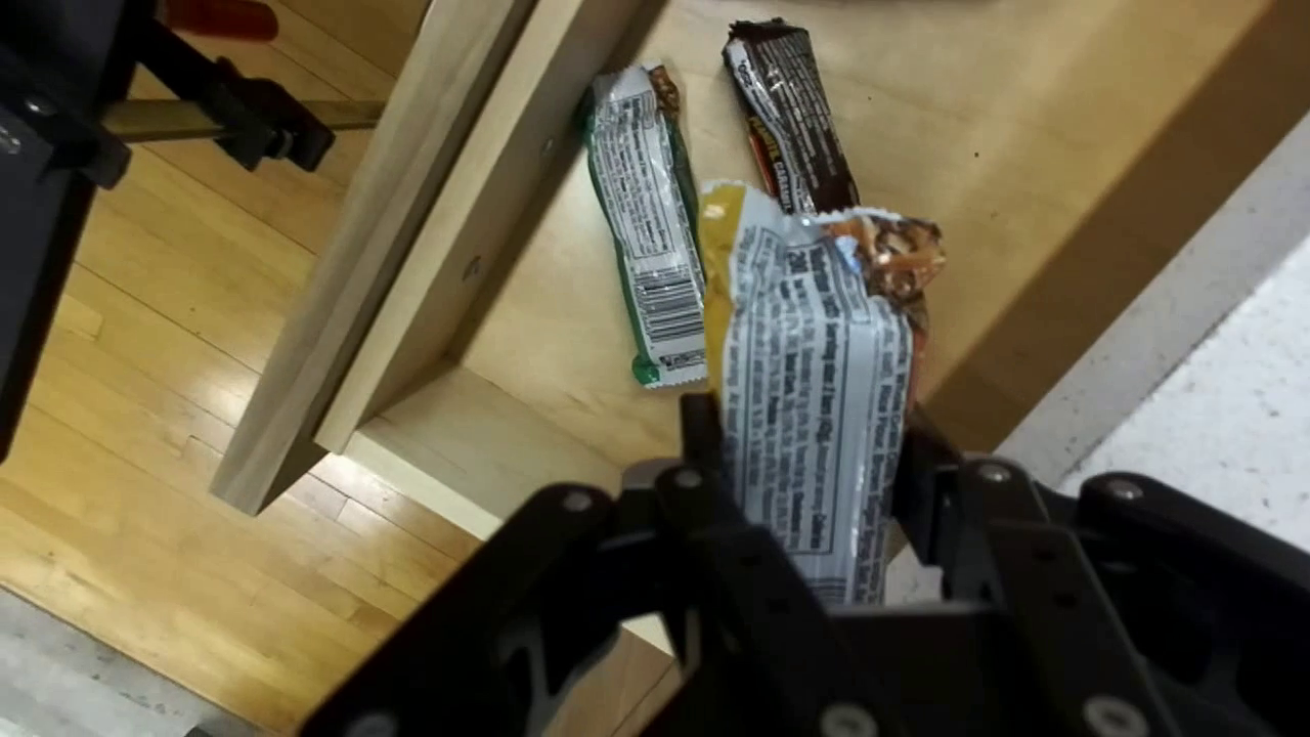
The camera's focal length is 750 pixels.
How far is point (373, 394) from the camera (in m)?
0.273
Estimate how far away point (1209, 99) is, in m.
0.296
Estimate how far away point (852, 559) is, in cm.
15.5
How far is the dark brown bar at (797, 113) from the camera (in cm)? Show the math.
Physical size ≈ 3.4 cm
Opposite edges: (747, 129), (828, 104)
Size in pixels = √((828 - 747)² + (129 - 104)²) = 85 px
Distance from the camera = focal length × physical size / size in pixels = 750 × 3.4 / 85 = 30.0 cm
